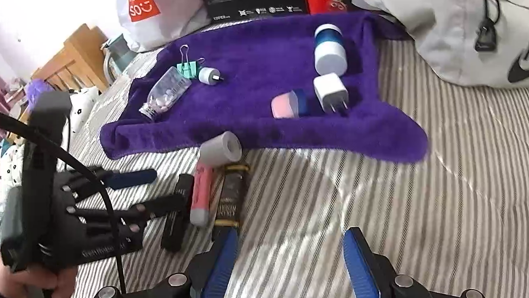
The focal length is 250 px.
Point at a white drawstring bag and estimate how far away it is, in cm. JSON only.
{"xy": [161, 7], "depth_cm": 35.2}
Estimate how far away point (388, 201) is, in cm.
19.1
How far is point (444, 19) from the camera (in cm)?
17.9
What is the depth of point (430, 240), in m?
0.166
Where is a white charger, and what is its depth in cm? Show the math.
Pixel: (331, 93)
Edge pixels: (316, 96), (346, 89)
Span in the image = sqrt((346 - 316)^2 + (96 - 89)^2) = 31 px
Physical span ≈ 3.0 cm
Distance from the camera = focal length * physical span / span in the image = 250 * 3.0 / 31 = 24.2 cm
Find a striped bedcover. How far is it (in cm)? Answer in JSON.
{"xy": [500, 213], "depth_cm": 15.8}
